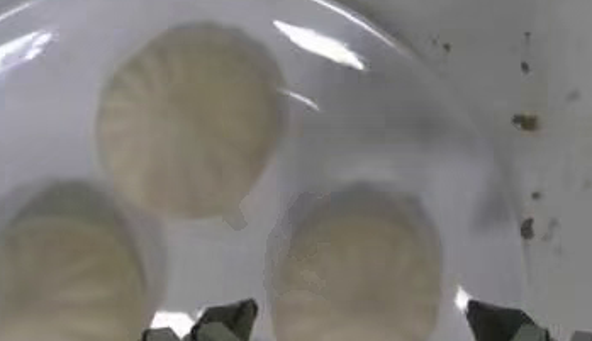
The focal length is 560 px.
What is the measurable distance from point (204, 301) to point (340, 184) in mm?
87

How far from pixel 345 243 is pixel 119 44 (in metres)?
0.142

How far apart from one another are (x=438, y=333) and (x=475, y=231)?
54 mm

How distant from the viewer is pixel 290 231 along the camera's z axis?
10.86 inches

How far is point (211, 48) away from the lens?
0.891ft

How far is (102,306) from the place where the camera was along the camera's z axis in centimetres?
24.1

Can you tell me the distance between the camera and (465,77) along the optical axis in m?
0.292

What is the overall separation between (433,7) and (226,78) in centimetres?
11.5

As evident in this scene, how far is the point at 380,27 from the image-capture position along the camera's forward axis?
290 mm

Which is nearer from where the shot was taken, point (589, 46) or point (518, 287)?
point (518, 287)

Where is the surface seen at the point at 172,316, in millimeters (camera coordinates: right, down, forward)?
(-59, 70, 272)

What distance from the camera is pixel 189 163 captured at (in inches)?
10.14

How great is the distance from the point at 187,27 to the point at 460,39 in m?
0.139

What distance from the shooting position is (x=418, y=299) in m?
0.275

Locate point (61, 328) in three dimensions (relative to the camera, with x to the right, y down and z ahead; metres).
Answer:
(-0.095, 0.064, 0.233)

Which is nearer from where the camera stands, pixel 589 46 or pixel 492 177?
pixel 492 177

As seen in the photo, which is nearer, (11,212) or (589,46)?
(11,212)

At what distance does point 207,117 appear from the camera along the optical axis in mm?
263

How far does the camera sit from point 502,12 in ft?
0.965

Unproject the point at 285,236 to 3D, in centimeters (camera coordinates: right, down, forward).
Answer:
(-0.5, 3.2, 27.6)

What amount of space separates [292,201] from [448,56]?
112mm
